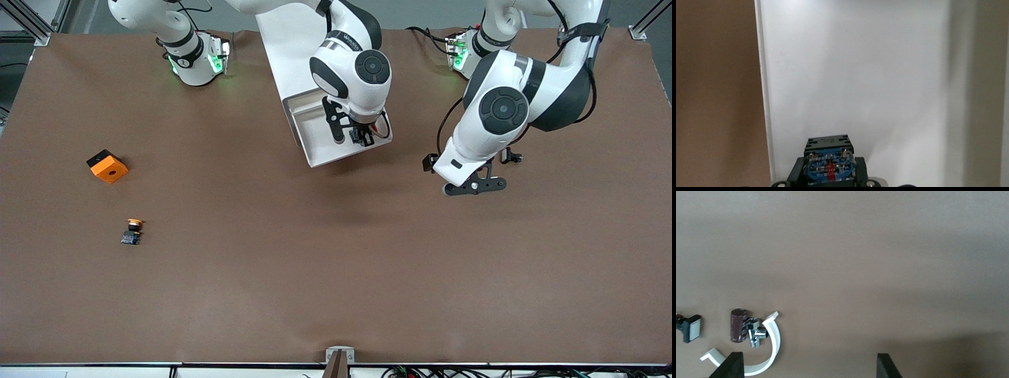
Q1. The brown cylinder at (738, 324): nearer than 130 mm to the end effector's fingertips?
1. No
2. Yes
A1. 1. No

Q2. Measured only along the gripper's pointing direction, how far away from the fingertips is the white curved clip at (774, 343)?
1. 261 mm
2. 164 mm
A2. 1. 261 mm

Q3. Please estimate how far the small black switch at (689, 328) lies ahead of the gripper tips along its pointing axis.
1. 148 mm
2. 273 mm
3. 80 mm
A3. 2. 273 mm

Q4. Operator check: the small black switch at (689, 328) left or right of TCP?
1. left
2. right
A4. 1. left

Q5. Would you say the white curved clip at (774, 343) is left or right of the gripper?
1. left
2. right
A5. 1. left

